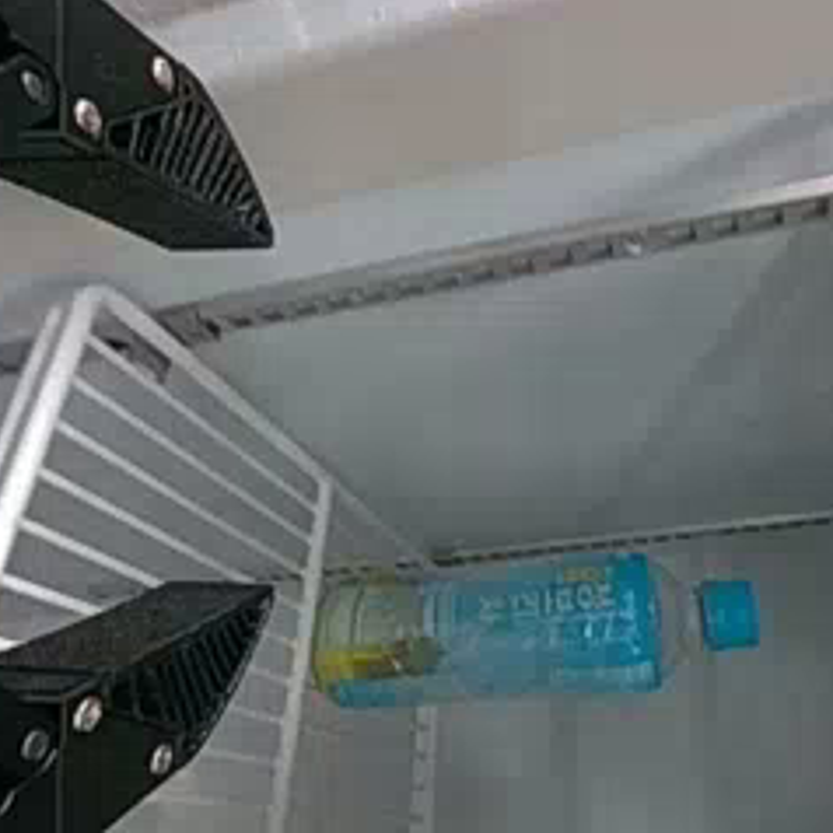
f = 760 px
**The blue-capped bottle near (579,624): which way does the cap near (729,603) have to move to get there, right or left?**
left

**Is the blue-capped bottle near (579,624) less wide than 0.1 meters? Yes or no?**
yes

